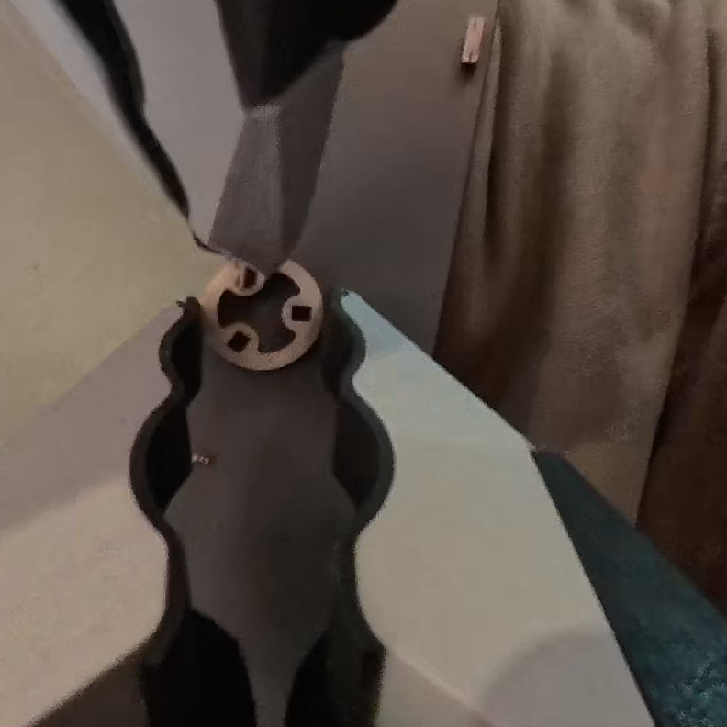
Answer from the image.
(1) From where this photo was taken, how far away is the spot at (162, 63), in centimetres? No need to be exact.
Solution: 9
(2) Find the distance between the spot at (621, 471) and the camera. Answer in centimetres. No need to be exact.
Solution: 16
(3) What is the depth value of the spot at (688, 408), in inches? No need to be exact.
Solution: 7
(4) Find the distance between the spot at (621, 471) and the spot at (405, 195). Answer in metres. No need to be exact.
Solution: 0.07
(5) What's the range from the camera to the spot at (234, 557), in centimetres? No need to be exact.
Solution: 14
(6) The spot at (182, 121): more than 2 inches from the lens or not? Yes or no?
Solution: Yes
